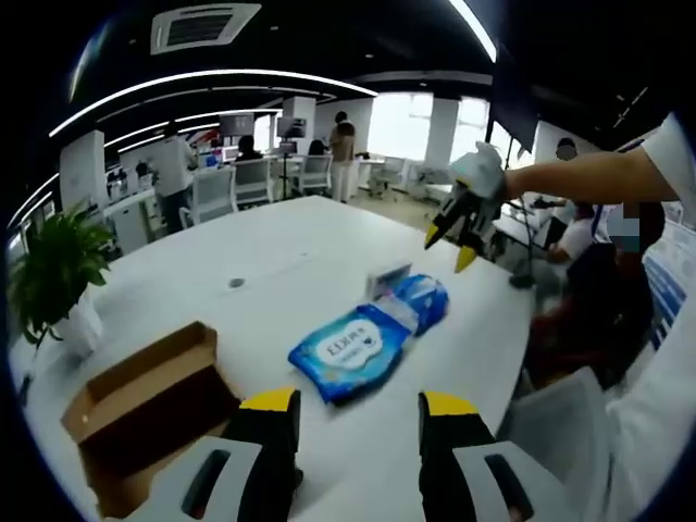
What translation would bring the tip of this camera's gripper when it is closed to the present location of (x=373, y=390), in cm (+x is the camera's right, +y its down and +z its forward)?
(2.4, 11.1, 19.4)

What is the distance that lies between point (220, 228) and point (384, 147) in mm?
5213

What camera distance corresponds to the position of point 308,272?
571 millimetres

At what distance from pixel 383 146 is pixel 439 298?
5.529 m

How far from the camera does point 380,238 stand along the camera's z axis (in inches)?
31.01

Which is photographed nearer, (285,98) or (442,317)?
(442,317)

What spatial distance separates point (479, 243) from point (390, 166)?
481.3 cm

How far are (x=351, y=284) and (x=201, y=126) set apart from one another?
26.051 feet

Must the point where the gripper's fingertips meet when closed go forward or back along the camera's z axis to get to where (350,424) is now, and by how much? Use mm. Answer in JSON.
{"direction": "forward", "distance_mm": 146}

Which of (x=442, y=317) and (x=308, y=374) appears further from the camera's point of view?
(x=442, y=317)

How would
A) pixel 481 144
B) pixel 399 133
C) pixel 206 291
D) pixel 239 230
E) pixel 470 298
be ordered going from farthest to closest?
1. pixel 399 133
2. pixel 239 230
3. pixel 470 298
4. pixel 206 291
5. pixel 481 144

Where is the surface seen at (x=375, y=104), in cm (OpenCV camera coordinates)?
(40.7, -447.4, 446.9)

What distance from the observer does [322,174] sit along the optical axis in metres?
3.095

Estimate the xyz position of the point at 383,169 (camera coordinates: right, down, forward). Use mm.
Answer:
(514, -2462, 4497)

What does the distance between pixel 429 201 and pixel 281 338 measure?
4.729 metres

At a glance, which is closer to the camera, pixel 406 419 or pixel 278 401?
pixel 278 401

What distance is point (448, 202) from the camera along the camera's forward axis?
352 mm

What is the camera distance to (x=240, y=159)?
2.176 metres

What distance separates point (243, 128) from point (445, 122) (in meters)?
4.006

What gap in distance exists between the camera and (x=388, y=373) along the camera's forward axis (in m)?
0.348

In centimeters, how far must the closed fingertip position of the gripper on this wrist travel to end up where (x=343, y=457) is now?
19.9

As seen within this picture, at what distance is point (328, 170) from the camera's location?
3.099 meters

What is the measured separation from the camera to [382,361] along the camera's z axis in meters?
0.326

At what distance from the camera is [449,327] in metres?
0.446

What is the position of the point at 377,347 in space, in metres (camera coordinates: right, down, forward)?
(0.028, 0.099, 0.344)

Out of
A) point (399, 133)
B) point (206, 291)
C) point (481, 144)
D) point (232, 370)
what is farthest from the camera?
point (399, 133)

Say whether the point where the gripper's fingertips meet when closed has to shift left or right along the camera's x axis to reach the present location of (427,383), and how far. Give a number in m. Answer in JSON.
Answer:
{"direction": "right", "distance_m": 0.113}
